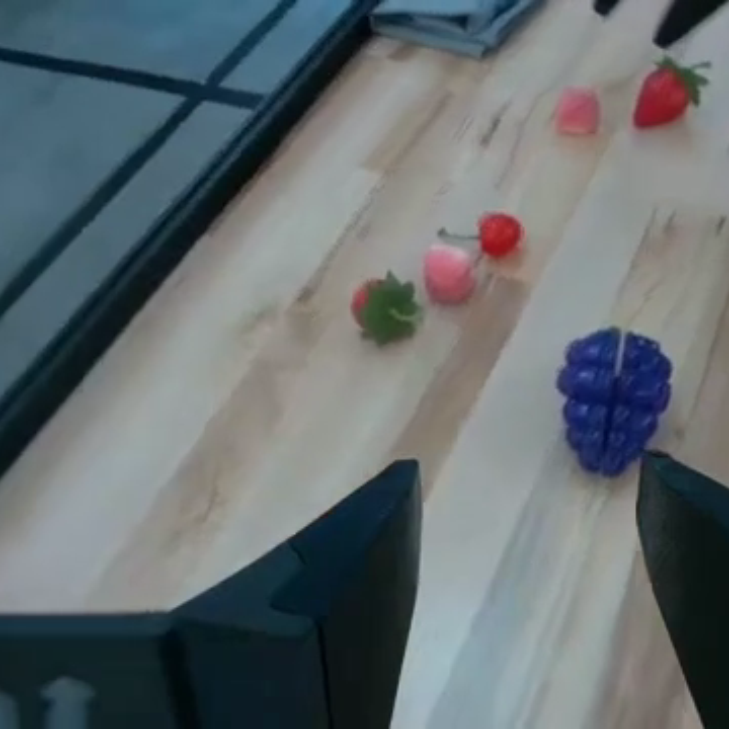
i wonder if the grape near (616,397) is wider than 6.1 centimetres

No

